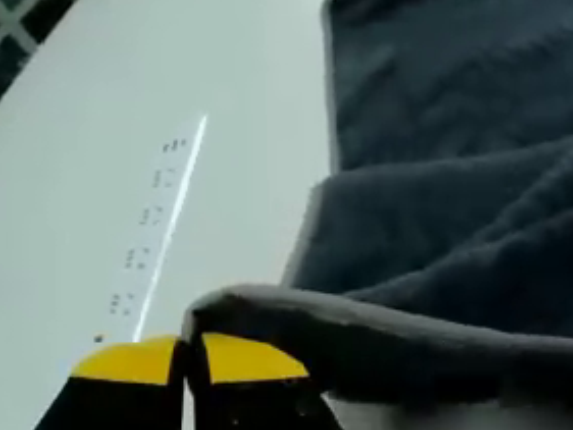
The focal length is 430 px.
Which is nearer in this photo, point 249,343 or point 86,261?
point 249,343

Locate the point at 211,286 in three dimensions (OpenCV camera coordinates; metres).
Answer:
(-0.051, 0.050, 0.296)

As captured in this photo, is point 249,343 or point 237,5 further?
point 237,5

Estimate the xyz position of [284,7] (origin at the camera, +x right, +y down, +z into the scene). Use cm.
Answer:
(0.6, -24.6, 47.9)

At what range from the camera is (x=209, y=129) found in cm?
40.0

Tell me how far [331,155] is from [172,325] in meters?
0.163

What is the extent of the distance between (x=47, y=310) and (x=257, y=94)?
28.1 centimetres

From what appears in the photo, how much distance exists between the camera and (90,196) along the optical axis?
1.366 feet

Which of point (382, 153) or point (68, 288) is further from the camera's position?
point (68, 288)

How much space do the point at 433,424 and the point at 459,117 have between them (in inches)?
7.61

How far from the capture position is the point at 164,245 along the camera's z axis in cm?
33.5

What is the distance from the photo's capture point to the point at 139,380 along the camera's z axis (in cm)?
8.2

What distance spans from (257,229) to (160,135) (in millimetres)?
184

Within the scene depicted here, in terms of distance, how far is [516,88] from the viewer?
26.8 cm

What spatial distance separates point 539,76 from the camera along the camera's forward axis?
264 mm

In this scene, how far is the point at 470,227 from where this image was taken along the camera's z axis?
0.199 meters

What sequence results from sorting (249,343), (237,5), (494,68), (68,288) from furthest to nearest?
(237,5) → (68,288) → (494,68) → (249,343)

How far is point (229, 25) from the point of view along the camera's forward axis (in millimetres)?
509

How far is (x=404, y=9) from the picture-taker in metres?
0.362

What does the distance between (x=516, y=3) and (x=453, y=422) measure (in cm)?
32.3

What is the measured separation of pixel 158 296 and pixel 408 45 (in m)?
0.282

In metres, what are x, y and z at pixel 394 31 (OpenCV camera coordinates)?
(0.102, -0.154, 0.351)

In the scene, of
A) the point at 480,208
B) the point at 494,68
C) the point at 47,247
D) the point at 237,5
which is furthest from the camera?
the point at 237,5
